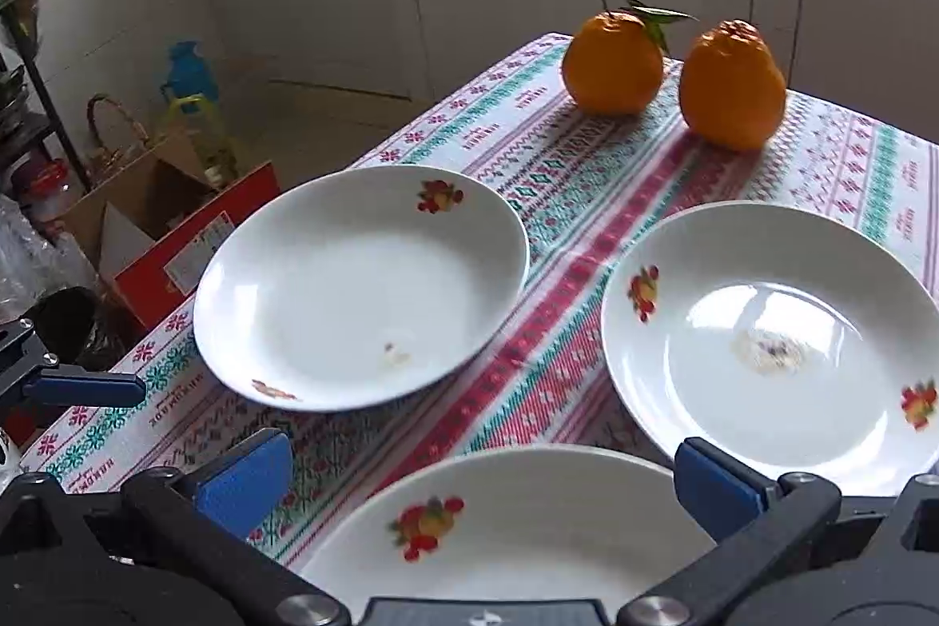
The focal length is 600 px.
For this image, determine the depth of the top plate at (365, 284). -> Roughly 33.8 cm.
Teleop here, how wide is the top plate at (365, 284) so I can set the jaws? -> Something like 18.0 cm.
